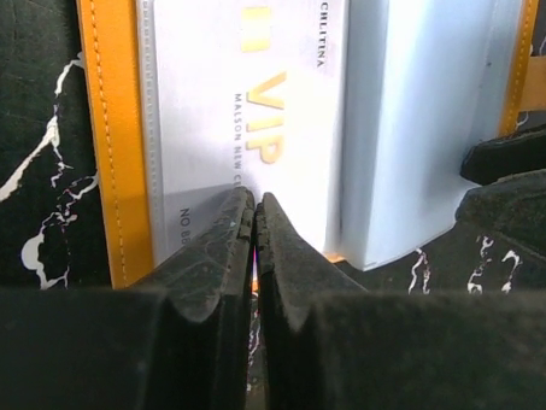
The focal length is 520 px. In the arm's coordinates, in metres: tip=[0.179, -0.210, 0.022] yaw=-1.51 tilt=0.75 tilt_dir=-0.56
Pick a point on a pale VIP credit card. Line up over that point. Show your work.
Pale VIP credit card: at (242, 65)
Going straight down, the gripper lands at: (237, 191)
Offset right in the image ≈ -0.004 m
Offset up in the image ≈ 0.040 m
Image right, in the arm's axes = (cos(yaw), sin(yaw)) = (cos(-1.51), sin(-1.51)) = (0.061, -0.998)
Image up, in the arm's axes = (-sin(yaw), cos(yaw)) = (0.998, 0.061)
Move = offset right · image right + offset up · image up = -0.004 · (0.061, -0.998) + 0.040 · (0.998, 0.061) = (0.040, 0.006) m
Target = tip + move = (0.179, -0.210) + (0.040, 0.006) = (0.219, -0.204) m
Distance to move = √(0.040² + 0.006²) = 0.040 m
Already lined up (within 0.02 m)? 0.040 ≥ 0.02, so no
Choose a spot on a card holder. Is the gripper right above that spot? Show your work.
Card holder: at (438, 77)
Going straight down, the gripper lands at: (237, 191)
Offset right in the image ≈ 0.064 m
Offset up in the image ≈ 0.032 m
Image right, in the arm's axes = (cos(yaw), sin(yaw)) = (cos(-1.51), sin(-1.51)) = (0.061, -0.998)
Image up, in the arm's axes = (-sin(yaw), cos(yaw)) = (0.998, 0.061)
Move = offset right · image right + offset up · image up = 0.064 · (0.061, -0.998) + 0.032 · (0.998, 0.061) = (0.036, -0.062) m
Target = tip + move = (0.179, -0.210) + (0.036, -0.062) = (0.215, -0.272) m
Distance to move = √(0.036² + (-0.062)²) = 0.072 m
Lined up (within 0.02 m)? 0.072 ≥ 0.02, so no
